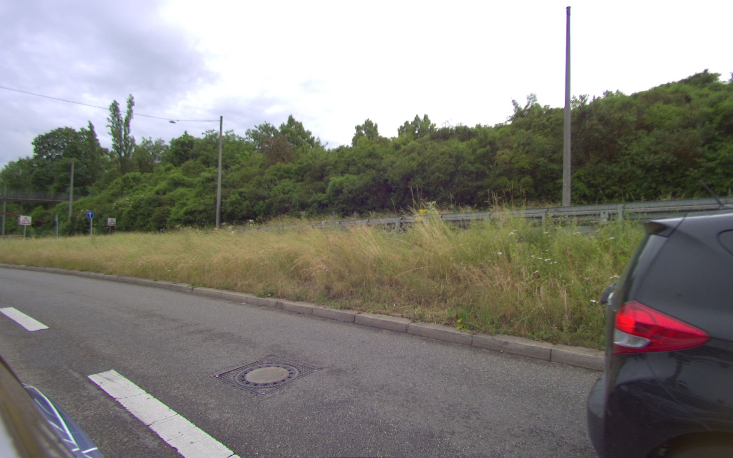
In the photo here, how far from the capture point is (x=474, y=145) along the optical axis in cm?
2522

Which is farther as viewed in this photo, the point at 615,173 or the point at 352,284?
the point at 615,173

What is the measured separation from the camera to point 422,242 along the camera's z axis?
8.46m

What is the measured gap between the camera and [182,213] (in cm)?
4088

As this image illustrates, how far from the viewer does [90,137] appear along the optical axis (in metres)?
73.8

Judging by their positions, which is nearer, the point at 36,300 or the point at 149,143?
the point at 36,300

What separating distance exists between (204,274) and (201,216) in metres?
33.0

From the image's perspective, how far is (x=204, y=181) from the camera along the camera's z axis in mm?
43807

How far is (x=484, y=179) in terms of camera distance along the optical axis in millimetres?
24141

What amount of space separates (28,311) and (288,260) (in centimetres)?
517

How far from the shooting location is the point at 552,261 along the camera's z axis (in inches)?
223

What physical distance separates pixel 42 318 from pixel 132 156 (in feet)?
264

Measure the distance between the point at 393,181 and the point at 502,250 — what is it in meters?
21.3

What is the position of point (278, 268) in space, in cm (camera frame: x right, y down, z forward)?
(-199, 95, 926)

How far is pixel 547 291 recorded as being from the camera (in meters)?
5.49

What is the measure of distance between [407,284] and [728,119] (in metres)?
20.1

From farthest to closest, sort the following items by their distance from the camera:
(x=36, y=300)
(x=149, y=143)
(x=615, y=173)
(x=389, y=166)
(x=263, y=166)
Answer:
(x=149, y=143), (x=263, y=166), (x=389, y=166), (x=615, y=173), (x=36, y=300)

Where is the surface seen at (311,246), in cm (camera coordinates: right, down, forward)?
(-126, 46, 973)

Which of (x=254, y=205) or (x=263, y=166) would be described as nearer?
(x=254, y=205)

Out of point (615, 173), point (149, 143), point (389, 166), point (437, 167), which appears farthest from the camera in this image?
point (149, 143)

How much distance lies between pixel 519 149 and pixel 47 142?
95.0 meters

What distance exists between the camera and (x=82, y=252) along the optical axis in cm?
1653

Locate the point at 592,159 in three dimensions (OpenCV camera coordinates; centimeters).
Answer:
(1232, -354, 2028)
